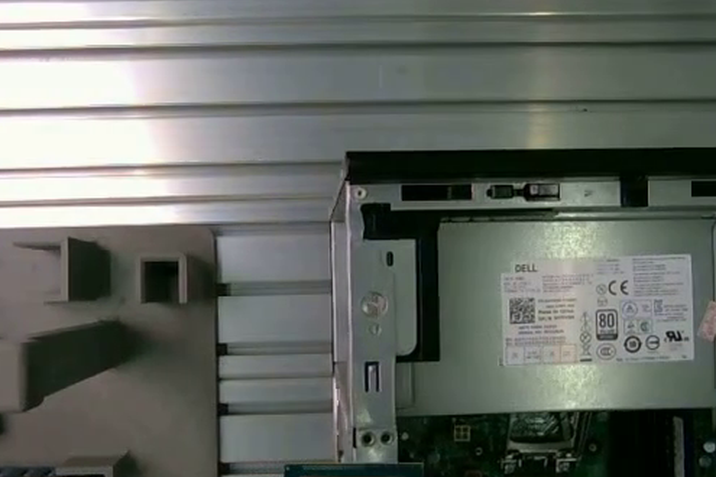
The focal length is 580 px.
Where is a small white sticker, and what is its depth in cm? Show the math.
Position in the image: (573, 310)
Edges: (502, 313), (692, 307)
Size in the image = sqrt((692 - 502)**2 + (313 - 307)**2) = 190 px
Real size ~ 7.7 cm
Depth = focal length * real size / size in the image = 580 * 7.7 / 190 = 23.5 cm
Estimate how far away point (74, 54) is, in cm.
38.1
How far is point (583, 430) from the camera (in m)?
0.368
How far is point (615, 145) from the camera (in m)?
0.388
